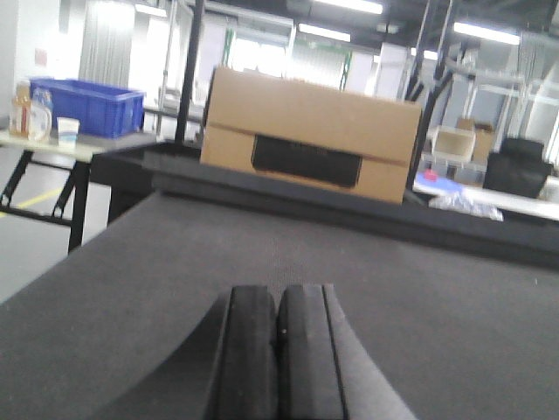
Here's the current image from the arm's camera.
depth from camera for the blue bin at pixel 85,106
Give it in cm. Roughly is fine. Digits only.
138
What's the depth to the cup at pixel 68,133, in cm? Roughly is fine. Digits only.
132
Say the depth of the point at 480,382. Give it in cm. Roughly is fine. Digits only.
45
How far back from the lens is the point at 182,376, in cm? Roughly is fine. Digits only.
8
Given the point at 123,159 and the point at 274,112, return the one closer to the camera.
point at 274,112
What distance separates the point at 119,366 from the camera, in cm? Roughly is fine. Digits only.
37
